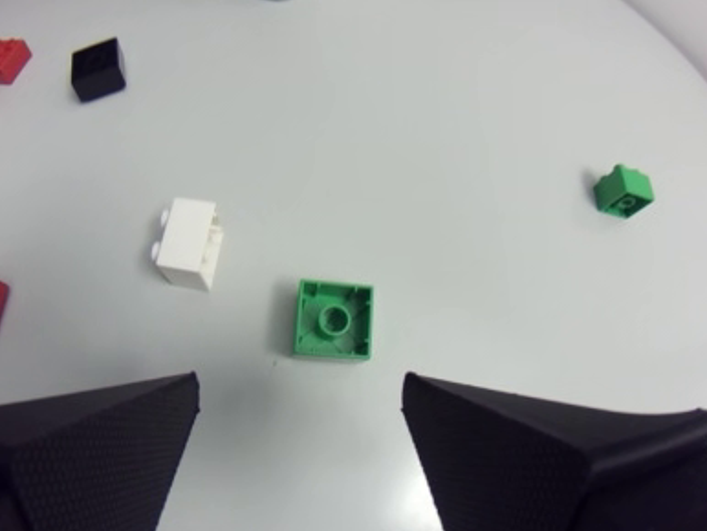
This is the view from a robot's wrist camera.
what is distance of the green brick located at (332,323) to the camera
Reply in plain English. 0.180 metres, roughly.
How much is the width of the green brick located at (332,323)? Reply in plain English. Maybe 0.033 metres.
